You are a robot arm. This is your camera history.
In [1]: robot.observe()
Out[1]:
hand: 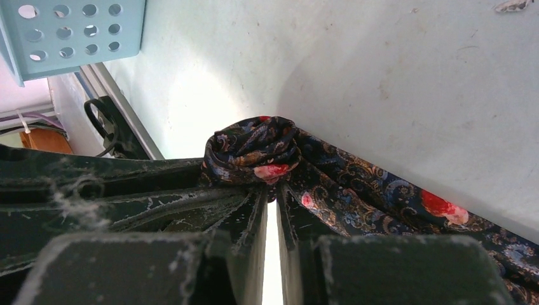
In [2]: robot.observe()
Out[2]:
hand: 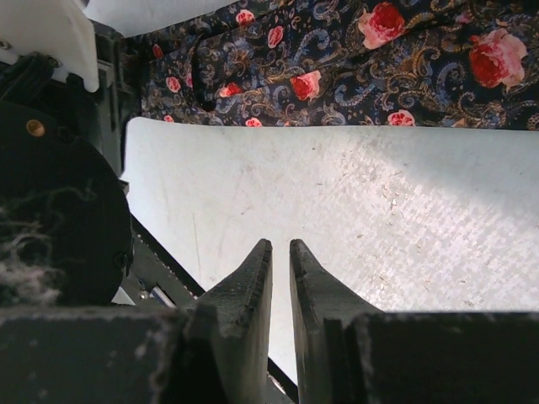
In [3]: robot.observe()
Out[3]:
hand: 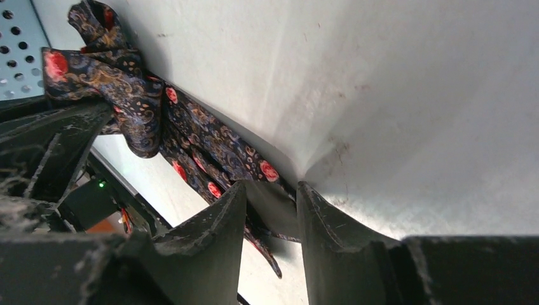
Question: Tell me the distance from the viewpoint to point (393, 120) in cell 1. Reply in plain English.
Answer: It's about 0.109 m away.

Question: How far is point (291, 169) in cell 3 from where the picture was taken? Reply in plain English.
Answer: That's 0.149 m.

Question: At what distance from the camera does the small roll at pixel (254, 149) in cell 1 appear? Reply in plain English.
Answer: It's 0.123 m away.

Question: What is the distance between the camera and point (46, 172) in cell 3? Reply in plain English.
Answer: Approximately 0.182 m.

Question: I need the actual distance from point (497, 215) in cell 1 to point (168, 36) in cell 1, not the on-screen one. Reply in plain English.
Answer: Best guess: 0.210 m.

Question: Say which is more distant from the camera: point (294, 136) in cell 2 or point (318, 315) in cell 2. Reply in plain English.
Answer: The farther one is point (294, 136) in cell 2.

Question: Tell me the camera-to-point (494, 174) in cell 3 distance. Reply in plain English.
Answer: Depth: 0.088 m.

